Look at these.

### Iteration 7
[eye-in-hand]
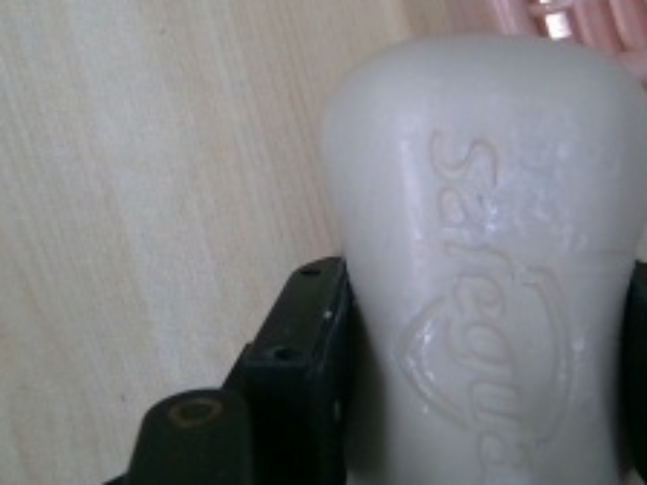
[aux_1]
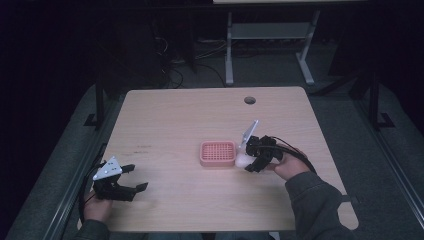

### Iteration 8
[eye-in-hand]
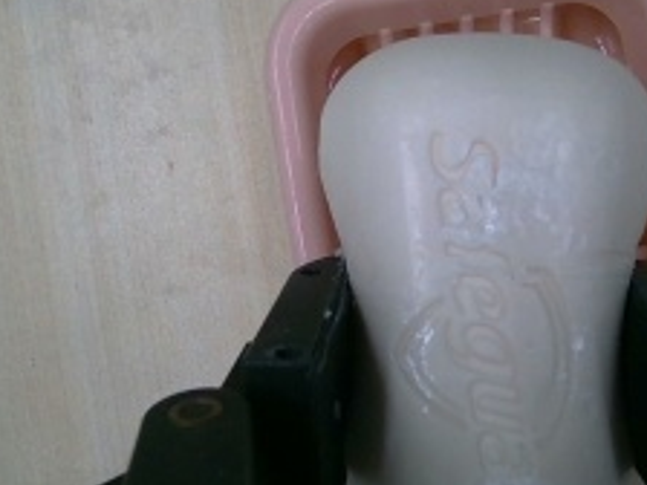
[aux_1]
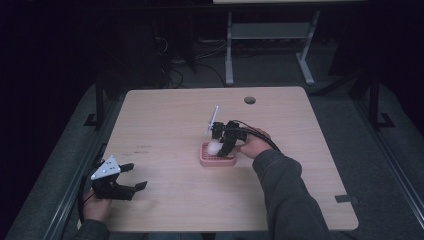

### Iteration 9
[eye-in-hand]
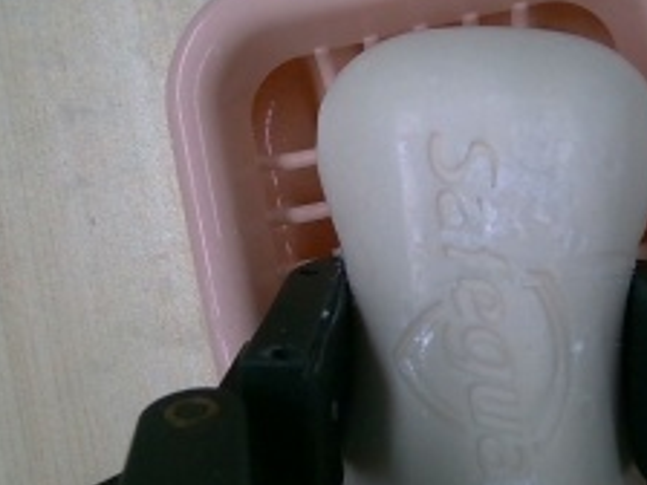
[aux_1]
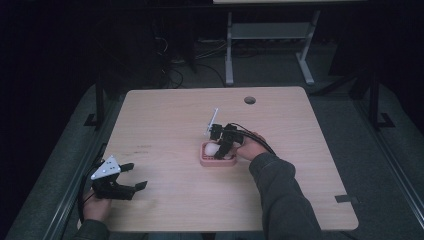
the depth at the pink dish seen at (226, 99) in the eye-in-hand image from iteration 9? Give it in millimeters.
about 101 millimeters
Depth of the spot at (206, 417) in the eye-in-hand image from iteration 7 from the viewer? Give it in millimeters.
about 68 millimeters
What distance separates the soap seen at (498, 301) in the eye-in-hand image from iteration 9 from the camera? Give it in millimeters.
about 69 millimeters
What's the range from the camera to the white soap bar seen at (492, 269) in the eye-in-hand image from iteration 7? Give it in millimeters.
about 71 millimeters
